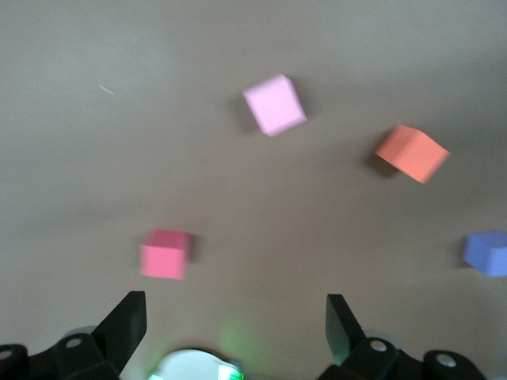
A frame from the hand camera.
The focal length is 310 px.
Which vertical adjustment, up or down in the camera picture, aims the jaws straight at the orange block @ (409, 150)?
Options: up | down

up

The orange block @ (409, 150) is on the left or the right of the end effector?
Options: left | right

right

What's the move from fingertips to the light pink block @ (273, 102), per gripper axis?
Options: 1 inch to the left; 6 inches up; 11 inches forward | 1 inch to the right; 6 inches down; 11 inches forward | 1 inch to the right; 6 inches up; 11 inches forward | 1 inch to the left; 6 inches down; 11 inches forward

1 inch to the right; 6 inches up; 11 inches forward

